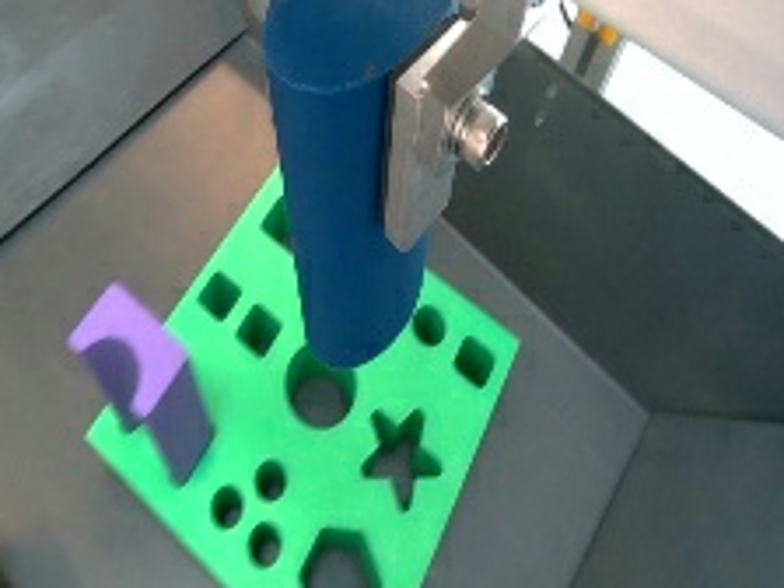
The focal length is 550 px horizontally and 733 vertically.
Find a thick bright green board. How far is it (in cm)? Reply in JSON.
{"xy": [274, 498], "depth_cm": 40.4}
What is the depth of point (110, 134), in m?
0.54
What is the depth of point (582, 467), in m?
0.43
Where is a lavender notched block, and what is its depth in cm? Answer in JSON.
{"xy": [131, 358], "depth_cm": 31.8}
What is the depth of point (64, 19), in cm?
51.6
